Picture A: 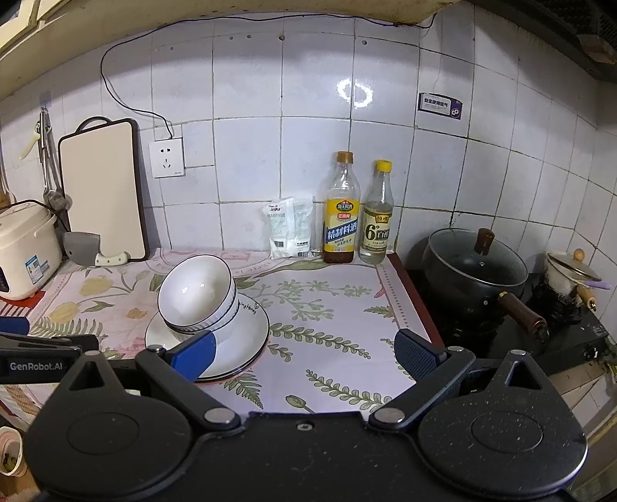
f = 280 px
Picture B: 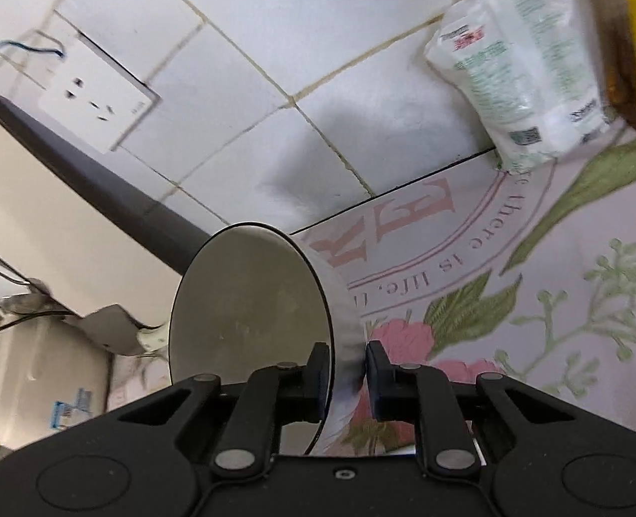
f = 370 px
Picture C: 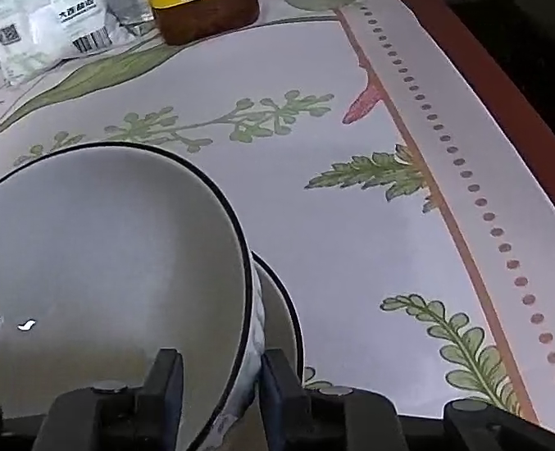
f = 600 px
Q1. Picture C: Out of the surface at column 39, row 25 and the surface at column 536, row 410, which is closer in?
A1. That's the surface at column 536, row 410.

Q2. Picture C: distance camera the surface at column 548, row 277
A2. Estimated at 24.4cm.

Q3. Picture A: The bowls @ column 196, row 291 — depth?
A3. Roughly 41.6cm from the viewpoint.

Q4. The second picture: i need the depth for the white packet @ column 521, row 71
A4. I'd say 19.9cm.

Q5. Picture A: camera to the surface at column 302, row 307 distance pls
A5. Approximately 55.7cm.

